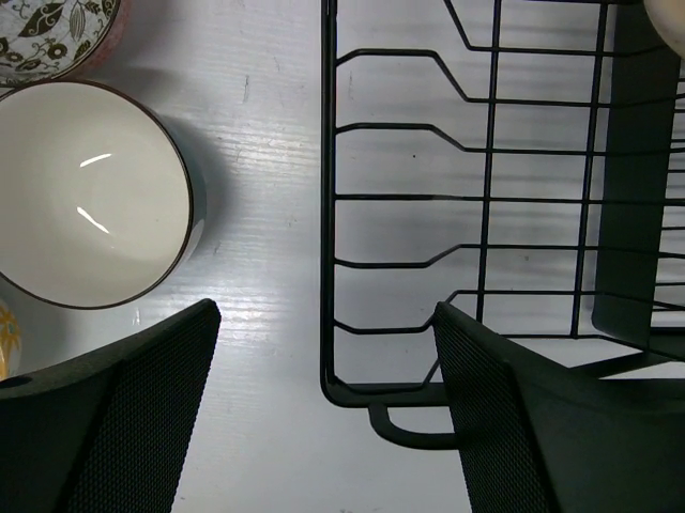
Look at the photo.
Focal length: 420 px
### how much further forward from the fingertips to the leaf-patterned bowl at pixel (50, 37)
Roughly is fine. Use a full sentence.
In the gripper's forward direction, the gap from the tips to the leaf-patterned bowl at pixel (50, 37) measures 0.17 meters.

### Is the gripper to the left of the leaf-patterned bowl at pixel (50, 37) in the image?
No.

